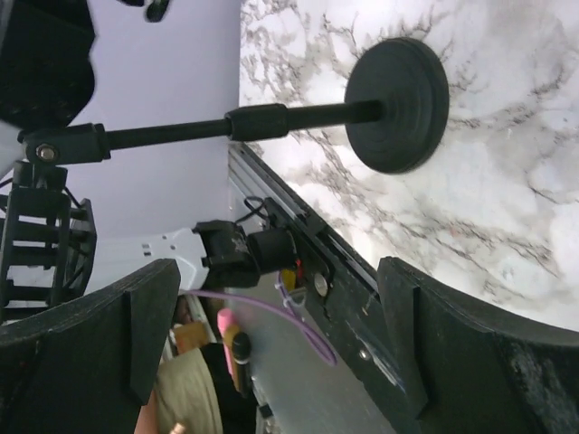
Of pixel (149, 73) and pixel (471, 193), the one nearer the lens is pixel (471, 193).
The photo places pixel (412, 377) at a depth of 11 centimeters.
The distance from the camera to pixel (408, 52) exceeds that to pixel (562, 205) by 6 centimeters.
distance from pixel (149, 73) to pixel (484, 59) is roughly 53 centimeters
